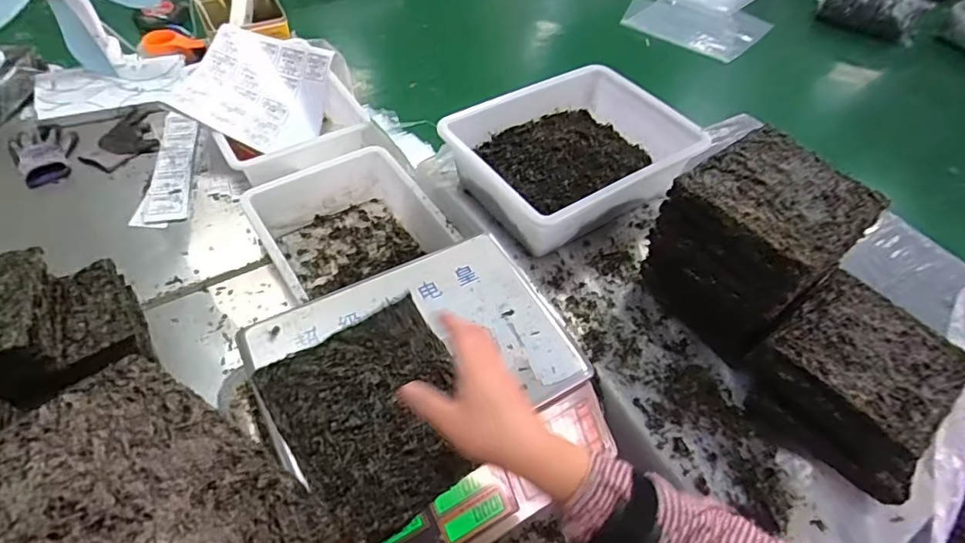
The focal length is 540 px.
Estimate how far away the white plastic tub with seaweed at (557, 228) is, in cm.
88.8
